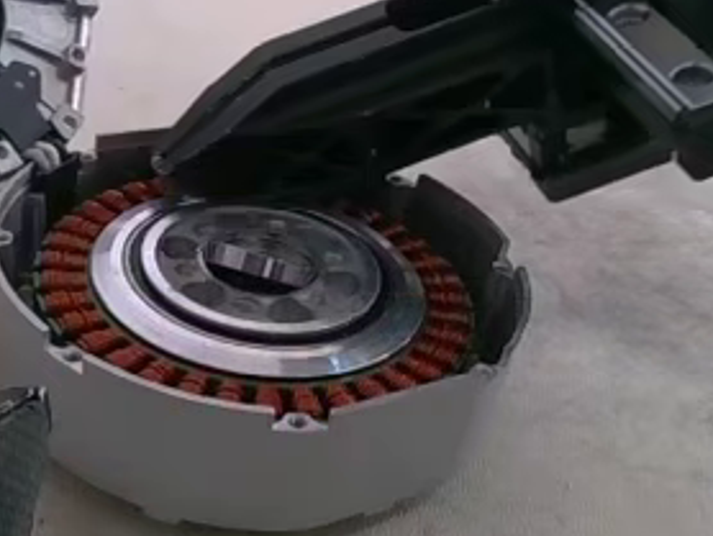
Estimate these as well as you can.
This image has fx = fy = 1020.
[request] Can you tell how far the motor housing at (239, 450) is from the camera? Give it in centimeters.
[reply] 14.8 cm
[request] Let me know the depth of pixel (573, 173). Give it in centimeters.
[reply] 20.4 cm
[request] At what distance from the camera does pixel (619, 396) appear? Give it in centimeters.
[reply] 20.6 cm
[request] Depth to pixel (509, 301), please. Give it in centimeters.
[reply] 18.1 cm
[request] What's the depth of pixel (101, 291) in this frame? Give it in centimeters.
[reply] 16.3 cm
[request] Quick check: how far is pixel (175, 332) from the motor housing at (239, 450)? Give it in centimeters.
[reply] 2.4 cm
[request] Estimate the distance from the camera to pixel (103, 516). Give it in centimeters.
[reply] 15.1 cm
